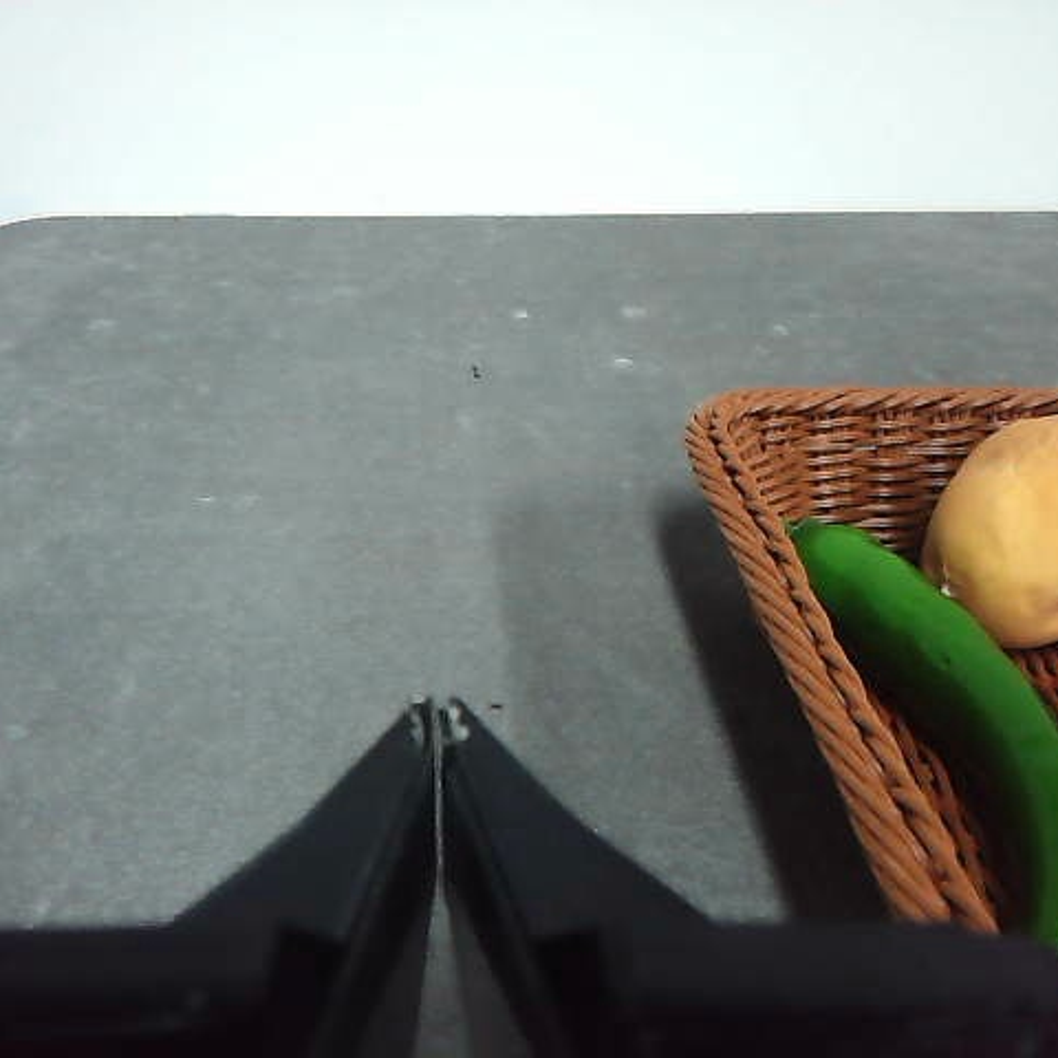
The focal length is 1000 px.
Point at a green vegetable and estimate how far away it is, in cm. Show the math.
Pixel: (913, 638)
Edge pixels: (932, 746), (1030, 687)
Span in the image = sqrt((1030 - 932)**2 + (746 - 687)**2) = 114 px
Physical span ~ 2.9 cm
Depth = focal length * physical span / span in the image = 1000 * 2.9 / 114 = 25.4 cm
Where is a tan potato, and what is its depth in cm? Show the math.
Pixel: (1026, 538)
Edge pixels: (1023, 422), (1023, 646)
Span in the image = 646 - 422 = 224 px
Physical span ~ 6.8 cm
Depth = focal length * physical span / span in the image = 1000 * 6.8 / 224 = 30.4 cm
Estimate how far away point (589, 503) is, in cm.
40.2
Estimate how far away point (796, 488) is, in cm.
34.8
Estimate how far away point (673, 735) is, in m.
0.29
